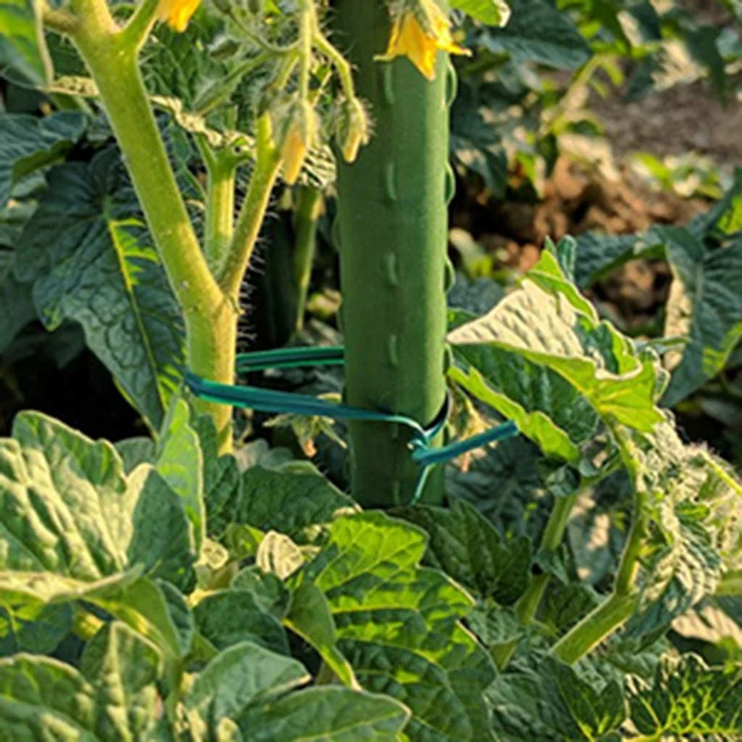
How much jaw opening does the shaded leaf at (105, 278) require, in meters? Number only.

0.032

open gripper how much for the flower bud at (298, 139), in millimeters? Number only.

5

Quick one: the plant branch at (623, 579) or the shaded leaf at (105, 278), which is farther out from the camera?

shaded leaf

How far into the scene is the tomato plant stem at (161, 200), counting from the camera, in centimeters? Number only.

39.5

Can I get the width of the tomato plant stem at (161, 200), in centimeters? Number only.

0.8

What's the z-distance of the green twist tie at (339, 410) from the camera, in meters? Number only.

0.423

